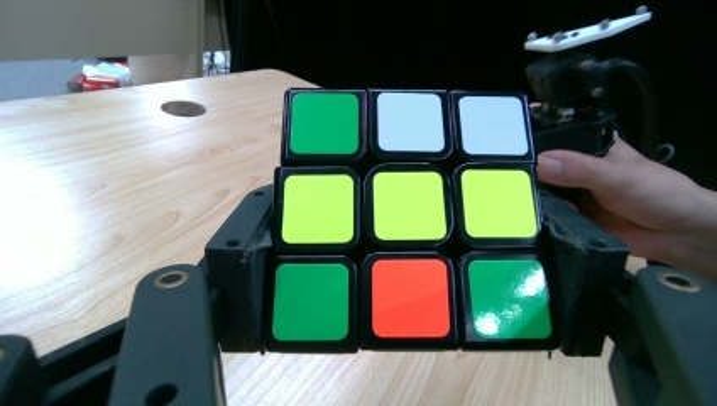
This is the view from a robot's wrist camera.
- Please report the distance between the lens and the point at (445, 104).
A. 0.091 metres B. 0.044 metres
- A
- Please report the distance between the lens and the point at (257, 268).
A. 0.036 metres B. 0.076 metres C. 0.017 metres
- B
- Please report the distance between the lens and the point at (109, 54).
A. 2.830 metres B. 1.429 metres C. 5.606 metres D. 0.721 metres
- B
